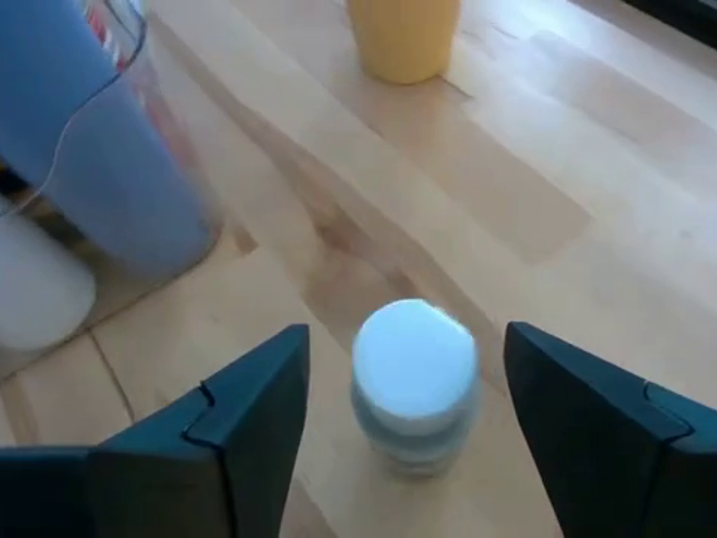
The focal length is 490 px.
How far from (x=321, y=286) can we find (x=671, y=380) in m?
0.151

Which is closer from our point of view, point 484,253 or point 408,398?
point 408,398

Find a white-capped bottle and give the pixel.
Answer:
[413,381]

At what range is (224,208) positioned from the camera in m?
0.252

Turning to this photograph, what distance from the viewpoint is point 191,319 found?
22.4 centimetres

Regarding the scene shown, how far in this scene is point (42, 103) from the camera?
0.144 m

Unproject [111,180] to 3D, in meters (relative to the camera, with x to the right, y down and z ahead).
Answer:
(-0.087, -0.031, 0.172)

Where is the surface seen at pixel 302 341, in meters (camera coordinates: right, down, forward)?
(-0.011, 0.014, 0.097)

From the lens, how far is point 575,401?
7.7 centimetres

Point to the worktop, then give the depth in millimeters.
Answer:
(614, 180), 234 millimeters

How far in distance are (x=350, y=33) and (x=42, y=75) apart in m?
0.214

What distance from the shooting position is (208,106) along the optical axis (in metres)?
0.291

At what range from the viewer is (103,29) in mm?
163

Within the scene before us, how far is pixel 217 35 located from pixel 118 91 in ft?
0.629

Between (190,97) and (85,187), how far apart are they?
14.9cm

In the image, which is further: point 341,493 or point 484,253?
point 484,253

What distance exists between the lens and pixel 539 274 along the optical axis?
21.5 centimetres

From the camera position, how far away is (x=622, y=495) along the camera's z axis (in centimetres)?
6.6
